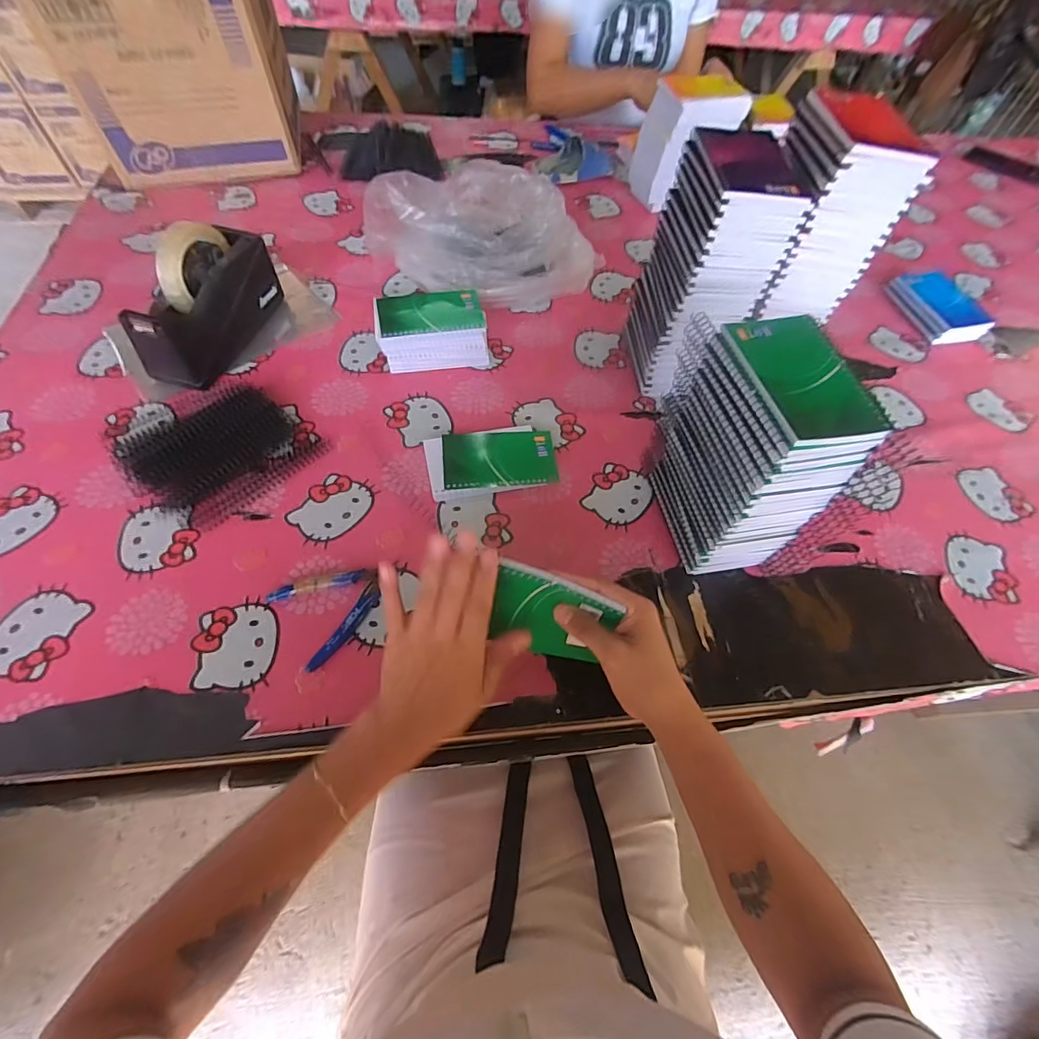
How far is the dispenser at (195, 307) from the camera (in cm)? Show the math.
Opposite edges: (244, 231), (157, 390)
Actual span ≈ 22.0 cm
Span in the image = √((244 - 157)² + (390 - 231)²) = 181 px
Focal length ≈ 490 px
Distance = focal length · actual span / span in the image = 490 · 22.0 / 181 = 59.6 cm
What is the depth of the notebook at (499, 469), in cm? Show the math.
Opposite edges: (427, 471), (554, 451)
Actual span ≈ 14.7 cm
Span in the image = √((554 - 427)² + (471 - 451)²) = 129 px
Distance = focal length · actual span / span in the image = 490 · 14.7 / 129 = 55.8 cm
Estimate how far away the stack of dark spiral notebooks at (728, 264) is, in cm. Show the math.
Opposite edges: (759, 132), (658, 399)
Actual span ≈ 33.0 cm
Span in the image = √((759 - 658)² + (399 - 132)²) = 285 px
Distance = focal length · actual span / span in the image = 490 · 33.0 / 285 = 56.7 cm
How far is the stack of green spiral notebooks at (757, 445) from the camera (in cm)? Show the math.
Opposite edges: (671, 538), (849, 366)
Actual span ≈ 23.9 cm
Span in the image = √((849 - 671)² + (538 - 366)²) = 248 px
Distance = focal length · actual span / span in the image = 490 · 23.9 / 248 = 47.2 cm
